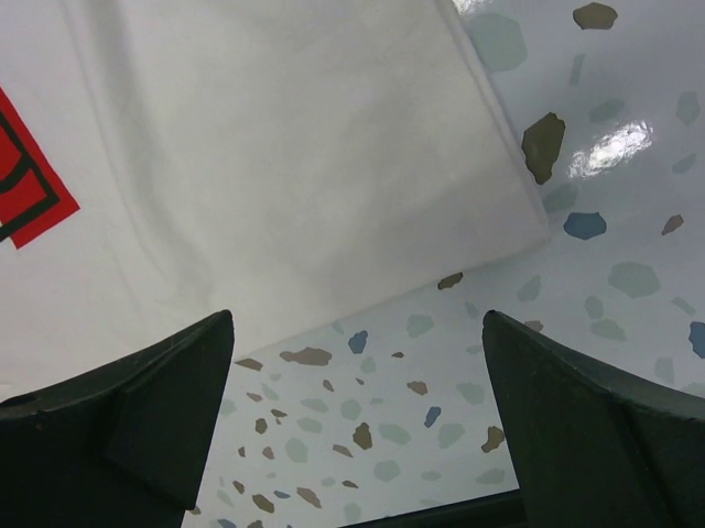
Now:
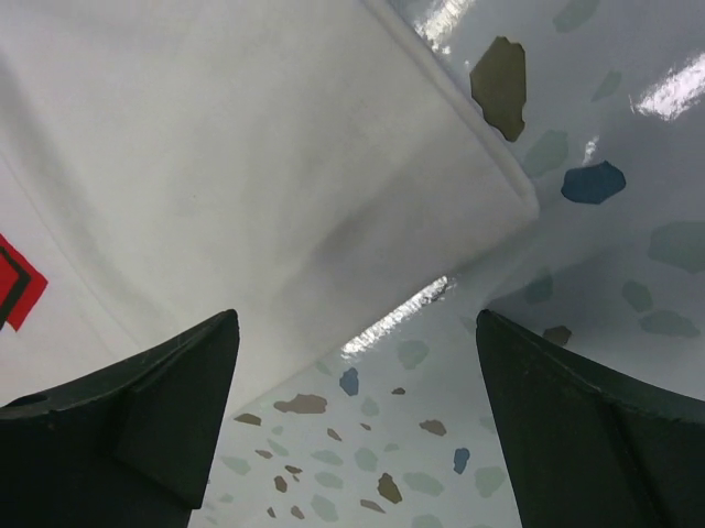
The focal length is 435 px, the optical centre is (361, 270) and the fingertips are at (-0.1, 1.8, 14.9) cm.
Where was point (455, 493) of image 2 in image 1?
[419, 443]
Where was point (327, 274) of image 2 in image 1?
[370, 253]
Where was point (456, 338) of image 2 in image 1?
[458, 318]
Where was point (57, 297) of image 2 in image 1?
[84, 224]
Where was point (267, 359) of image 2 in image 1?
[289, 313]
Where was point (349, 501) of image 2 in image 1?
[323, 445]
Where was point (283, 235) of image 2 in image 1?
[342, 216]
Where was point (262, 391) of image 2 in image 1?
[274, 341]
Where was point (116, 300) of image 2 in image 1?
[153, 238]
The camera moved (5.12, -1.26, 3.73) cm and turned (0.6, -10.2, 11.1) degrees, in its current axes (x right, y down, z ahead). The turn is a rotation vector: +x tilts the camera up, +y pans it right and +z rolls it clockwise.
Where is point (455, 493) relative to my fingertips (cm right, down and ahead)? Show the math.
Same point in image 1: (419, 443)
Lens distortion: small
With the camera's turn undone = (419, 443) rotated by (-0.6, 10.2, -11.1) degrees = (536, 434)
Disparity in x = 536 − 455 = 81 px
Pixels from centre = 536 − 361 = 175 px
Depth = (focal length × move right − pixels from centre × move ahead) ÷ disparity = (435 × 5.12 − 175 × 3.73) ÷ 81 = (2227.2 − 652.75) ÷ 81 = 1574.45 ÷ 81 = 19.4 cm
Right of the camera = (x − centre x) × depth ÷ focal length = (455 − 361) × 19.4 ÷ 435 = 4.2 cm
Down from the camera = (y − centre y) × depth ÷ focal length = (493 − 270) × 19.4 ÷ 435 = 9.9 cm
From the fingertips = (right, down, depth) − fingertips = (4.2, 9.9, 19.4) − (-0.1, 1.8, 14.9) = (4.3, 8.1, 4.5) cm
Between the fingers? no
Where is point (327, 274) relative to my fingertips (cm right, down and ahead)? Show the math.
Same point in image 1: (370, 253)
Lens distortion: small
With the camera's turn undone = (370, 253) rotated by (-0.6, 10.2, -11.1) degrees = (445, 248)
Disparity in x = 445 − 327 = 118 px
Pixels from centre = 445 − 361 = 84 px
Depth = (focal length × move right − pixels from centre × move ahead) ÷ disparity = (435 × 5.12 − 84 × 3.73) ÷ 118 = (2227.2 − 313.32) ÷ 118 = 1913.88 ÷ 118 = 16.2 cm
Right of the camera = (x − centre x) × depth ÷ focal length = (327 − 361) × 16.2 ÷ 435 = -1.3 cm
Down from the camera = (y − centre y) × depth ÷ focal length = (274 − 270) × 16.2 ÷ 435 = 0.1 cm
From the fingertips = (right, down, depth) − fingertips = (-1.3, 0.1, 16.2) − (-0.1, 1.8, 14.9) = (-1.2, -1.7, 1.3) cm
Between the fingers? no
